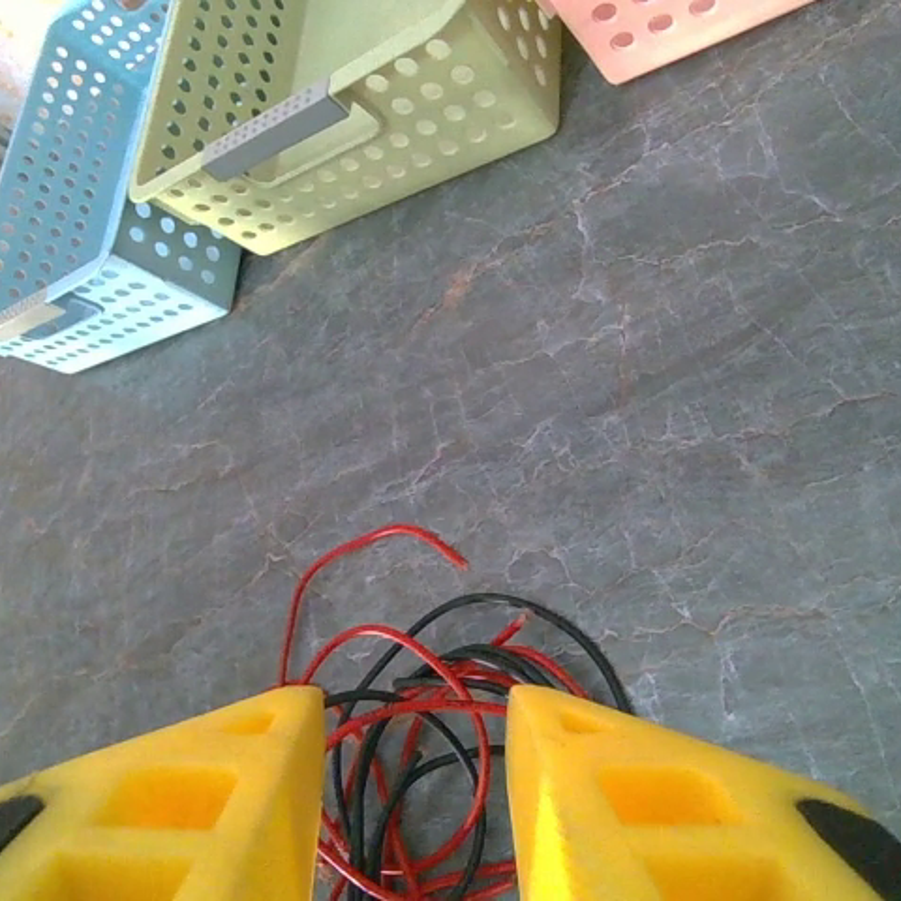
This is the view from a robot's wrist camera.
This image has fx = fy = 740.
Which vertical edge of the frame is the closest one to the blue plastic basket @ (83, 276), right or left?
left
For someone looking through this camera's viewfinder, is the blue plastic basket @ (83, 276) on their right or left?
left
